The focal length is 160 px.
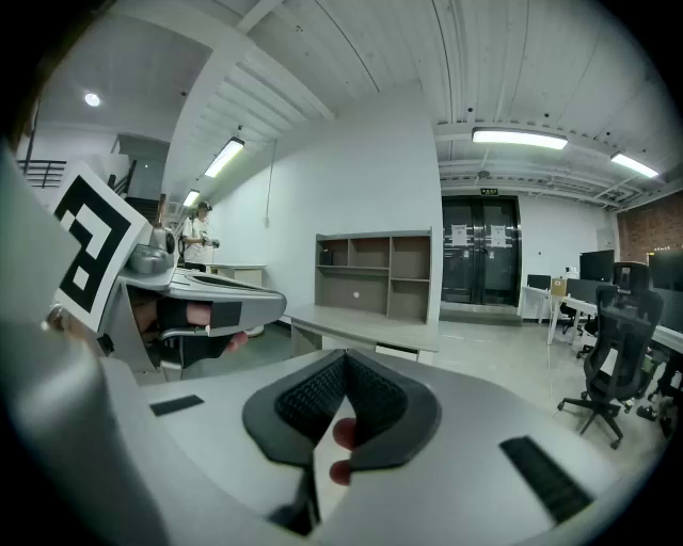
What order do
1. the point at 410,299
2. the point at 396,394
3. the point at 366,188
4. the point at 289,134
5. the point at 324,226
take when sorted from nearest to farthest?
1. the point at 396,394
2. the point at 410,299
3. the point at 366,188
4. the point at 324,226
5. the point at 289,134

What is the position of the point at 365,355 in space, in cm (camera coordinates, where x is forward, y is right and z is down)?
(9.6, 1.3, 5.4)

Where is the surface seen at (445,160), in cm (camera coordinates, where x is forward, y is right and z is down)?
(208.1, 164.9, -181.4)

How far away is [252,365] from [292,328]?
0.49 metres

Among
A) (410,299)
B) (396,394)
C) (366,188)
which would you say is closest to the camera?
(396,394)

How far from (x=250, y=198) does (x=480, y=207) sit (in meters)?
4.40

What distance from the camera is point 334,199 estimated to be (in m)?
1.35

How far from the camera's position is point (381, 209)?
1146 millimetres

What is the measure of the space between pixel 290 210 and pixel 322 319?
123.6 cm

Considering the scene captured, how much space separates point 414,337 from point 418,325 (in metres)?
0.18

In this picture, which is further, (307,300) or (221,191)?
(221,191)

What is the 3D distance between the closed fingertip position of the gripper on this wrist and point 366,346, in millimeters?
767

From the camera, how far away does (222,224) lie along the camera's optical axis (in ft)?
8.54

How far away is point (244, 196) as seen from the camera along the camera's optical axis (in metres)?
2.16

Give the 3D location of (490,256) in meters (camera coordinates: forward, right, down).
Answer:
(2.710, 3.061, -0.310)

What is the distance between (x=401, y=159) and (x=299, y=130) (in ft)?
4.80

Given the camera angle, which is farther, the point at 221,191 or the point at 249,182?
the point at 221,191

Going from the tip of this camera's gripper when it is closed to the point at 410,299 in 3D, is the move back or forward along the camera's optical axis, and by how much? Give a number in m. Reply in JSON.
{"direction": "forward", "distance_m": 0.947}

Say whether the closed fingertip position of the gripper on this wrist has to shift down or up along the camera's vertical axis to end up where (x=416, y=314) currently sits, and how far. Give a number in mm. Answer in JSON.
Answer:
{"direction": "down", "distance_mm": 240}

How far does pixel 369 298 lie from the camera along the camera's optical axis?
1201mm

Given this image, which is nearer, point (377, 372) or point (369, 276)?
point (377, 372)

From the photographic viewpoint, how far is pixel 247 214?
210.8 centimetres

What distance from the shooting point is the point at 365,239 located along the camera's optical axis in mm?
1119

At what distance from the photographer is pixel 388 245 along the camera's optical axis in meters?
1.11

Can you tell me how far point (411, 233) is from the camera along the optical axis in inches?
36.80

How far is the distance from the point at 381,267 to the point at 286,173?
62.05 inches

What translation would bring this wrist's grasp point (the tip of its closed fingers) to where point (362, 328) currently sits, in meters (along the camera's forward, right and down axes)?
(0.738, 0.102, 0.262)
